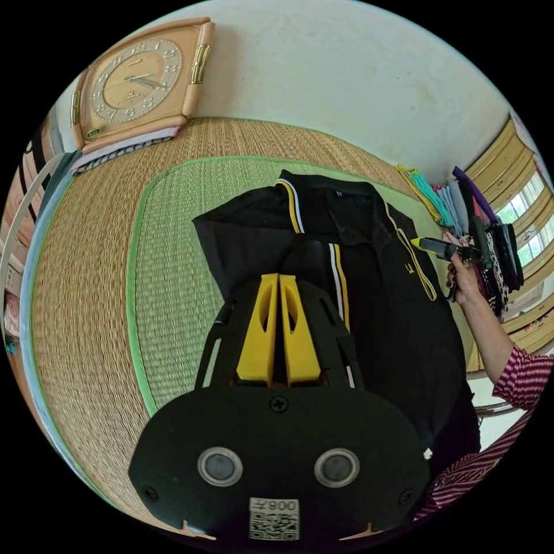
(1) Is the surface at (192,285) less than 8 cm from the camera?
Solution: No
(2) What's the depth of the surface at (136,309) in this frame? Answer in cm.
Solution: Approx. 11 cm
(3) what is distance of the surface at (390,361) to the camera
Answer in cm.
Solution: Approx. 16 cm
